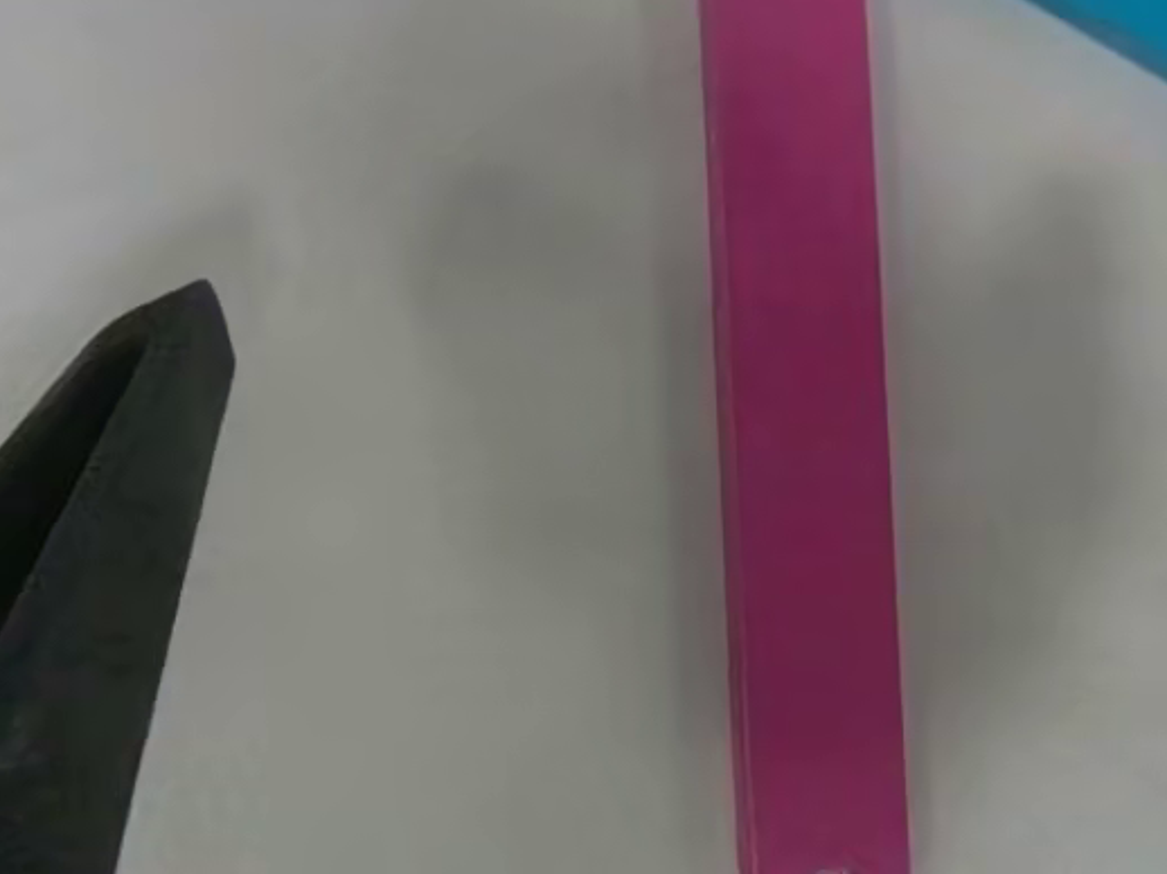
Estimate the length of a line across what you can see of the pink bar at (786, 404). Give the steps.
Actual span ≈ 1.9 cm
Edge pixels: (718, 408), (887, 400)
Span in the image = √((887 − 718)² + (408 − 400)²) = 169 px
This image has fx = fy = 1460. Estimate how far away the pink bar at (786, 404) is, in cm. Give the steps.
Distance from the camera = focal length × actual span / span in the image = 1460 × 1.9 / 169 = 16.4 cm
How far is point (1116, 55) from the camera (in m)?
0.18
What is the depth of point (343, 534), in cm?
15.7
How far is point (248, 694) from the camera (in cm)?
15.5
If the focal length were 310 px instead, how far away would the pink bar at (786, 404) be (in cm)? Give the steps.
Distance from the camera = focal length × actual span / span in the image = 310 × 1.9 / 169 = 3.5 cm
